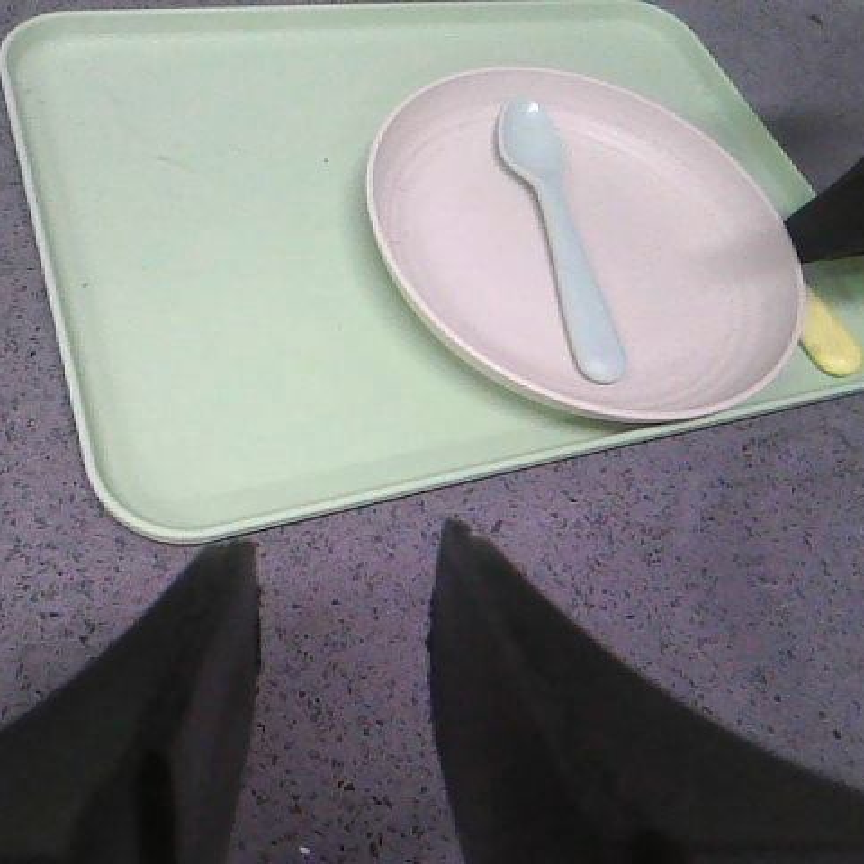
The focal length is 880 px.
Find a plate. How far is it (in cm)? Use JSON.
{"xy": [686, 242], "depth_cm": 42.9}
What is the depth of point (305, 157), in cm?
41.4
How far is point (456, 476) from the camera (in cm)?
32.6
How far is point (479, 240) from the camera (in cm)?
40.2
